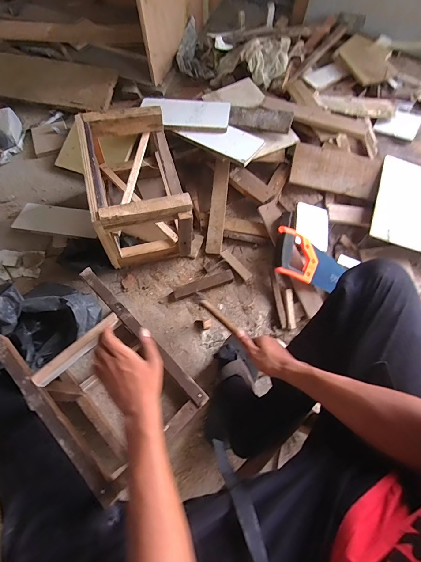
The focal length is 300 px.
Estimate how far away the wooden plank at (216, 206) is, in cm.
90.4
